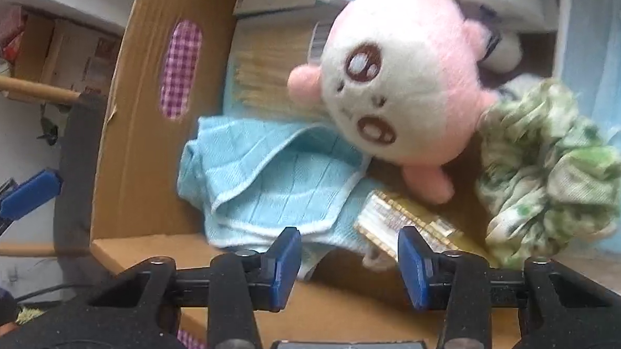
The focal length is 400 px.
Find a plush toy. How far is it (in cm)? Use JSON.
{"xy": [395, 78], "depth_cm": 16.9}
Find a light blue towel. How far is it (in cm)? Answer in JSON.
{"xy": [255, 178], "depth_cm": 26.2}
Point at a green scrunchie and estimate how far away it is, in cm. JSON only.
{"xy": [550, 186], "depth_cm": 15.8}
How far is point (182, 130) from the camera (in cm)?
28.5
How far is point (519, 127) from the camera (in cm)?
16.6
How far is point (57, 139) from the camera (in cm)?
118.8
